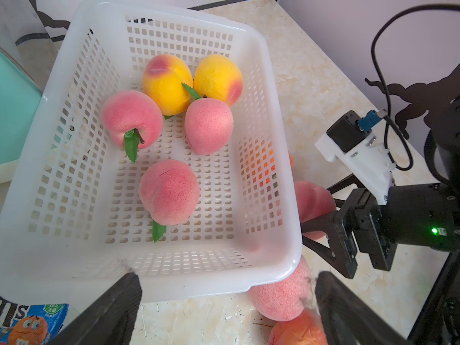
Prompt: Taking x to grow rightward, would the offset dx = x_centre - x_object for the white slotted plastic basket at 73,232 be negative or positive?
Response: Positive.

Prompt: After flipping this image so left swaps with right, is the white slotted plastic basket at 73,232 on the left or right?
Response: Right.

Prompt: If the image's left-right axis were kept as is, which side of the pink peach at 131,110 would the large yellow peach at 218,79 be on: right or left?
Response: Right.

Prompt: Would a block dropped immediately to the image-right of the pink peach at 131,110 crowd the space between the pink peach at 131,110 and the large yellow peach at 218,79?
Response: Yes.

